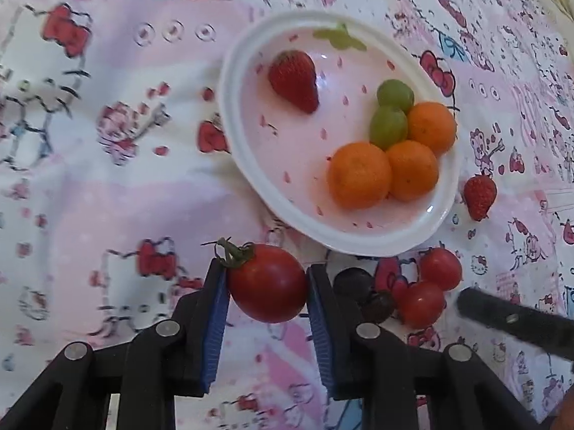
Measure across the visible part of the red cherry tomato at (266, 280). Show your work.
Physical span ≈ 3.2 cm
Edge pixels: (258, 243), (277, 323)
Span in the image = √((277 − 258)² + (323 − 243)²) = 82 px
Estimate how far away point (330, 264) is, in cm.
19.1
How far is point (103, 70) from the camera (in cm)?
17.3
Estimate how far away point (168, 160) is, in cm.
17.5
